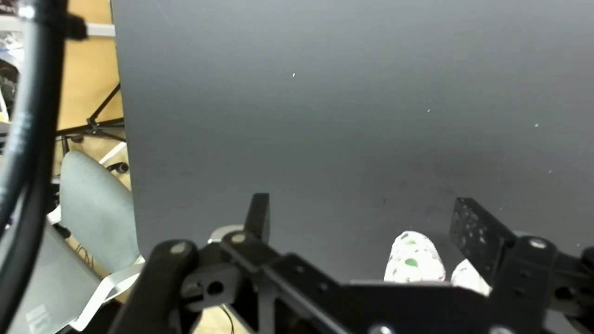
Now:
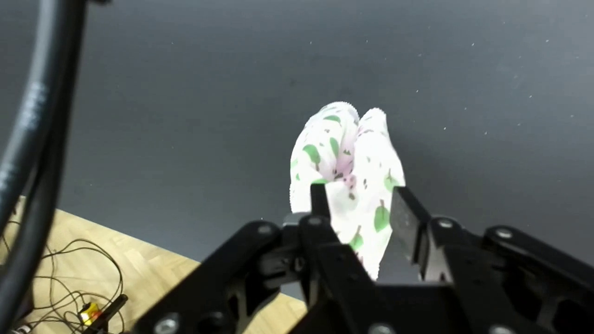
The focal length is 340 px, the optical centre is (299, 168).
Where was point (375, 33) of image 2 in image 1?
[456, 160]
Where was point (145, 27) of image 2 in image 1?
[267, 160]
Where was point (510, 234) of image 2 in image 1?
on the gripper
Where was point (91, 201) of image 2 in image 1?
hidden
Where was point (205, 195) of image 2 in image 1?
hidden
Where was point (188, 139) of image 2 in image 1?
[300, 241]
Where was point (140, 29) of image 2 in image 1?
[263, 161]
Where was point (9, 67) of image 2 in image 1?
[171, 188]
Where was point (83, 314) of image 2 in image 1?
out of view
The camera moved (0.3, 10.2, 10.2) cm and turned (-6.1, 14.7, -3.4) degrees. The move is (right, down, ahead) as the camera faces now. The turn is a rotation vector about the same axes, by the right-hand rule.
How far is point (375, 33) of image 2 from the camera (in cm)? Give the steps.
Same point in image 1: (456, 160)
Lens distortion: small
With the camera's turn undone = (456, 160) rotated by (6.1, -14.7, 3.4) degrees = (361, 132)
Disparity in y = 132 - 33 = 99 px
Pixels from centre = 132 - 168 = -36 px
Depth = (focal length · move down - pixels from centre · move ahead) / disparity = (340 · 10.2 - (-36) · 10.2) / 99 = (3468 - (-367.2)) / 99 = 3835.2 / 99 = 38.7 cm
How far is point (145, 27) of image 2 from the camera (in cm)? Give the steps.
Same point in image 1: (267, 160)
Lens distortion: small
With the camera's turn undone = (267, 160) rotated by (6.1, -14.7, 3.4) degrees = (176, 117)
Disparity in y = 117 - 27 = 90 px
Pixels from centre = 117 - 168 = -51 px
Depth = (focal length · move down - pixels from centre · move ahead) / disparity = (340 · 10.2 - (-51) · 10.2) / 90 = (3468 - (-520.2)) / 90 = 3988.2 / 90 = 44.3 cm
